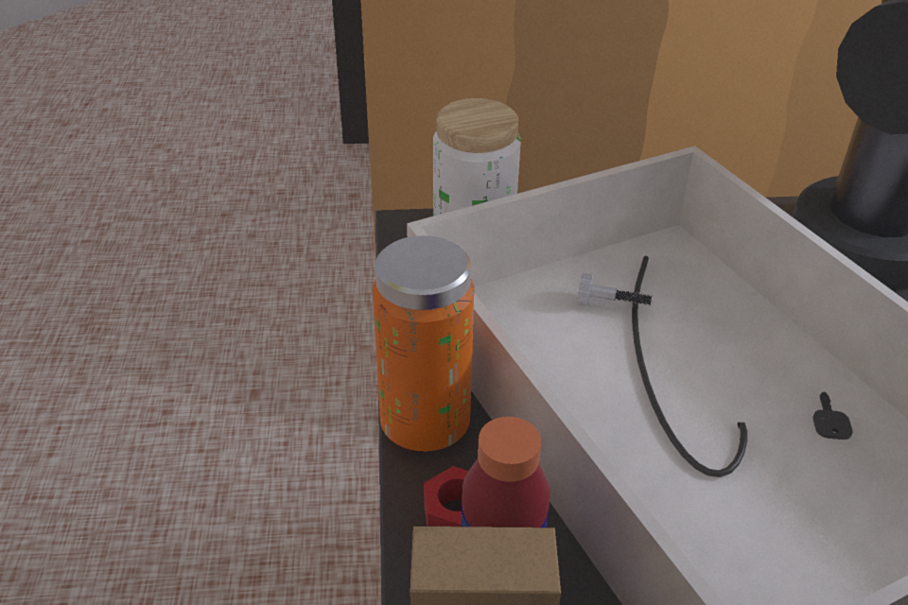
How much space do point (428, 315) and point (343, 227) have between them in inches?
57.39

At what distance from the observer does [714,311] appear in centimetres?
69.5

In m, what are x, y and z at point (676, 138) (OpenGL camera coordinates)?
(0.283, 0.209, -1.148)

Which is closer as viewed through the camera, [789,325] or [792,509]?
[792,509]

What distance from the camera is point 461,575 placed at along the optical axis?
1.355 feet

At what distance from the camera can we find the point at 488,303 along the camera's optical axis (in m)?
0.699

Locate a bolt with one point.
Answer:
[607,292]

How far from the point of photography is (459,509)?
0.553 m

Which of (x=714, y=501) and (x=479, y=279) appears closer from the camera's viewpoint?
(x=714, y=501)

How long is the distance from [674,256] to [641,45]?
41.3 cm

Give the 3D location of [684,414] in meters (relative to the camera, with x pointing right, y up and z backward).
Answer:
(0.156, -0.076, -0.612)

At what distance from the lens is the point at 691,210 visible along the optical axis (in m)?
0.761

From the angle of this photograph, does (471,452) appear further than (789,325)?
No

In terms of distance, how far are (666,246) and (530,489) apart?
0.377 m

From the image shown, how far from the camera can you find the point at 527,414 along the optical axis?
0.552 metres

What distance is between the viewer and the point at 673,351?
2.165 feet

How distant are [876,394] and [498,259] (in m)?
0.288

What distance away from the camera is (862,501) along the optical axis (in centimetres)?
55.7

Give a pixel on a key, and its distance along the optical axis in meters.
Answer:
(831, 421), 0.604 meters
